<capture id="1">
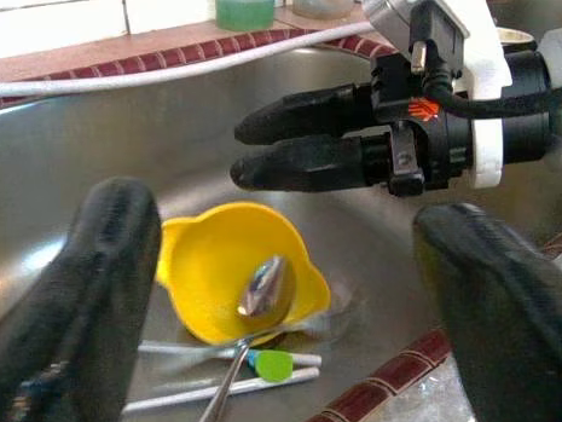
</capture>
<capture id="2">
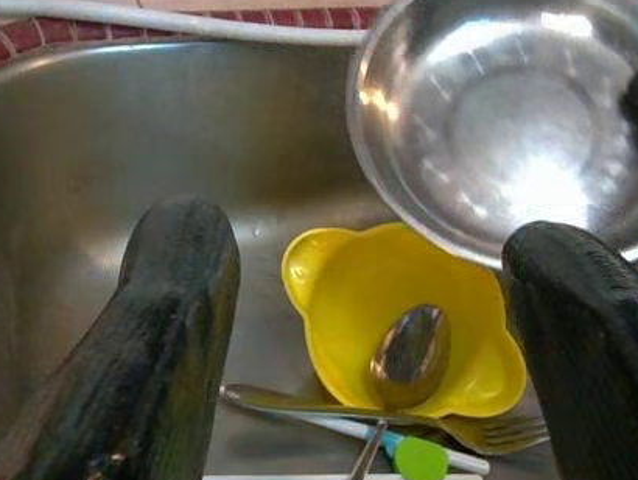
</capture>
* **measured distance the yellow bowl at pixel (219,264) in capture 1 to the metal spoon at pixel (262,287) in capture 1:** 0.04 metres
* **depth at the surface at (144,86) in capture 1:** 0.40 metres
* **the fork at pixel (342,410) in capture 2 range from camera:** 0.33 metres
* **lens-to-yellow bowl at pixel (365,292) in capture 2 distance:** 0.34 metres
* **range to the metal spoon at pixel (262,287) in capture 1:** 0.35 metres
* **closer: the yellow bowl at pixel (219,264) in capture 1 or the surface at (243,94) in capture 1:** The yellow bowl at pixel (219,264) in capture 1
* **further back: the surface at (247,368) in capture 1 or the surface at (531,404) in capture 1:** The surface at (247,368) in capture 1
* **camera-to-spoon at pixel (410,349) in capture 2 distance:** 0.34 metres
